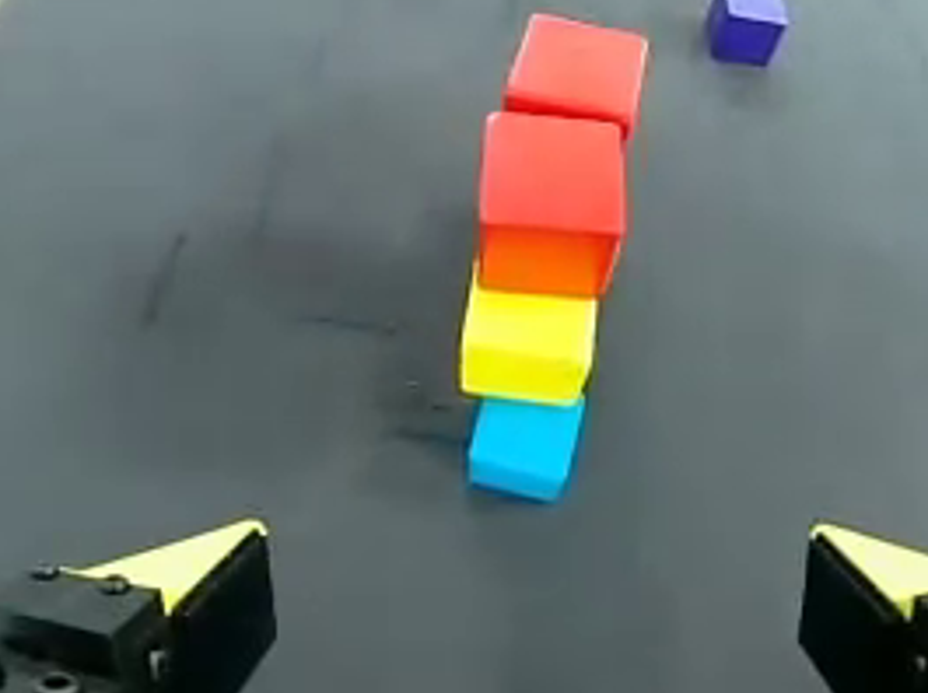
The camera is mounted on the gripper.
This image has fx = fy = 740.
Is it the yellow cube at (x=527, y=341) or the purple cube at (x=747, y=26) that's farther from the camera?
The purple cube.
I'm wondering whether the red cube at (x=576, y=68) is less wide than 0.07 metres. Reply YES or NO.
YES.
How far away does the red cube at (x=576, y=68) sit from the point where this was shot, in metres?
Approximately 0.174 metres.
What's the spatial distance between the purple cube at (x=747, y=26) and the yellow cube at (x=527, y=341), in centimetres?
Approximately 23.3 centimetres.
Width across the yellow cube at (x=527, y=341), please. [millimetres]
Approximately 31 millimetres.
